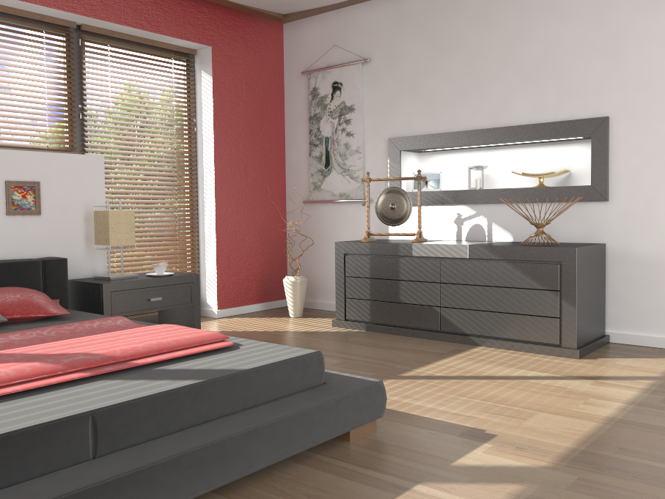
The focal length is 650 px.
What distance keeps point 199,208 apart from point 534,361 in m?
2.88

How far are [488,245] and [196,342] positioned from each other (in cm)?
212

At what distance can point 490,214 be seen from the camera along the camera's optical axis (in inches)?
175

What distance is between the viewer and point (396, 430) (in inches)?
95.4

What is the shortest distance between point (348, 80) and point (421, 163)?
2.89ft

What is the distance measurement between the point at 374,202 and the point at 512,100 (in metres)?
1.31

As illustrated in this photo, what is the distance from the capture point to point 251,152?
533 centimetres

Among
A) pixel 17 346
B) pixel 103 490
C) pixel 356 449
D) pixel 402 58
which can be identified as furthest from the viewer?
pixel 402 58

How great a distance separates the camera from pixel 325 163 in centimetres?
533

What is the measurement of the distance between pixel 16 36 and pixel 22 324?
6.63 ft

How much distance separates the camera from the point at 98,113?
448 cm

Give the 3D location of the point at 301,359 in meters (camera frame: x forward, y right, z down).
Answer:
(2.30, -0.11, 0.39)

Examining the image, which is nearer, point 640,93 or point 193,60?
point 640,93

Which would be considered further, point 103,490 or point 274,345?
point 274,345

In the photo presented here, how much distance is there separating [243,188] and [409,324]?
1880mm

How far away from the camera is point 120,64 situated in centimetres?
457

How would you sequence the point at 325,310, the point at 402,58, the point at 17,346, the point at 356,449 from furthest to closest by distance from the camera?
the point at 325,310 > the point at 402,58 > the point at 17,346 > the point at 356,449

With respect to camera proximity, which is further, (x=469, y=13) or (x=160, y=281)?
(x=469, y=13)

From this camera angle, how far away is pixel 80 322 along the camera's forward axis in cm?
280

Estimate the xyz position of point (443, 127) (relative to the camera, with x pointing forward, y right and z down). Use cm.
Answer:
(464, 80, -87)

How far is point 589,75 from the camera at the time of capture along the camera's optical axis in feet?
13.0

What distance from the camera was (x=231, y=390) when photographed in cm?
204

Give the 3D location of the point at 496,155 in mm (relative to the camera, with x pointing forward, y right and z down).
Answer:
(4659, 1178, -673)
